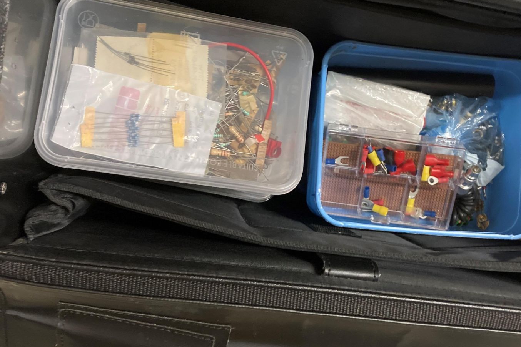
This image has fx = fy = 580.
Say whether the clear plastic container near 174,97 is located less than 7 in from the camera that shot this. no
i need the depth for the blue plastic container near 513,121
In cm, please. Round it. About 45 cm from the camera.
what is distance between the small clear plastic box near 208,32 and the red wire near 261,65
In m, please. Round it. Around 0.04 m.
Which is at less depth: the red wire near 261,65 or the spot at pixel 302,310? The spot at pixel 302,310, by the look of it.
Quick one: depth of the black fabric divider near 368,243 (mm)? Around 351 mm.
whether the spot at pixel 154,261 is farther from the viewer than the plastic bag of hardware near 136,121 no
